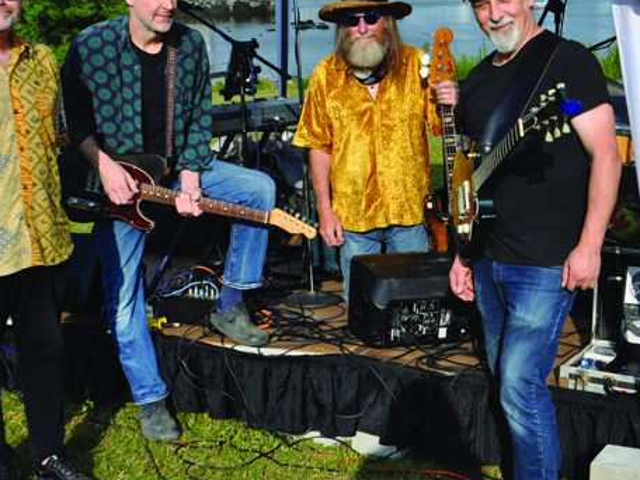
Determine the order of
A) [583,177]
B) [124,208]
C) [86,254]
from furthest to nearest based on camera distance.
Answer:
[86,254]
[124,208]
[583,177]

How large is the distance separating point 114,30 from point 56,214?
89 cm

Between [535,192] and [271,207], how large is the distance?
5.74 feet

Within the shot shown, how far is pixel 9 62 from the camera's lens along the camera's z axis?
3.54 metres

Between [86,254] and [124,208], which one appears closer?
[124,208]

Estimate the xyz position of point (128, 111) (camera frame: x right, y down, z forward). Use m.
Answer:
(-0.81, -0.55, 4.10)

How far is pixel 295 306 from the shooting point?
5.12 metres

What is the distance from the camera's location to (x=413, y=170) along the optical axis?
13.8ft

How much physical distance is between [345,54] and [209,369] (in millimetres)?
1602

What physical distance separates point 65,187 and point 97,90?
435mm

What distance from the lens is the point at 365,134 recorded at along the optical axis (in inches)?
165

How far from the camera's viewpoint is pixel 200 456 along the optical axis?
422cm

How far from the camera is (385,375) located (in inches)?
161

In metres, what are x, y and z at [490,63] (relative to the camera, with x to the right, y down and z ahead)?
(0.56, -0.58, 3.08)

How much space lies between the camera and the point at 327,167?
4.28m

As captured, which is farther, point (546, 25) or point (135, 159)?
point (546, 25)

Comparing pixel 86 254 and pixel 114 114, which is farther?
pixel 86 254

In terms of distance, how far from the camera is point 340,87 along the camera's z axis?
4192 mm

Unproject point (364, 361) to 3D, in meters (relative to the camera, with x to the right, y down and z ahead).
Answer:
(0.20, 0.54, 4.18)

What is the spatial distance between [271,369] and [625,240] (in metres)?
1.89

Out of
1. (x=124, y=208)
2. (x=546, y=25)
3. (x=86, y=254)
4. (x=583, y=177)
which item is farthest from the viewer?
(x=546, y=25)

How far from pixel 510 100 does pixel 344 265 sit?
175 centimetres

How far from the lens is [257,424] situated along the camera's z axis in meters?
4.42
